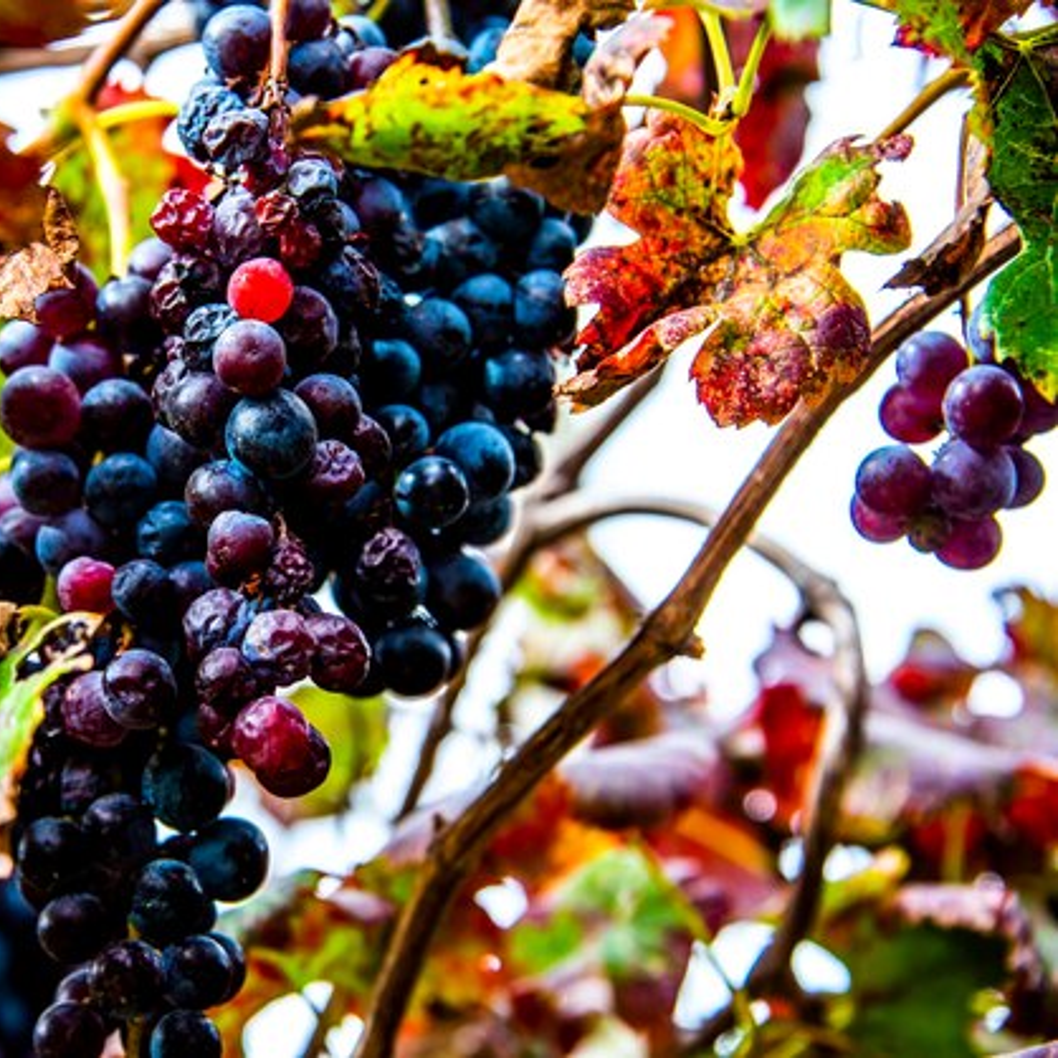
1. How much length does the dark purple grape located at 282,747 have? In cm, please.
1.6
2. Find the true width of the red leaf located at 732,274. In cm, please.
5.5
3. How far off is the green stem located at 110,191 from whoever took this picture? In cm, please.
48.1
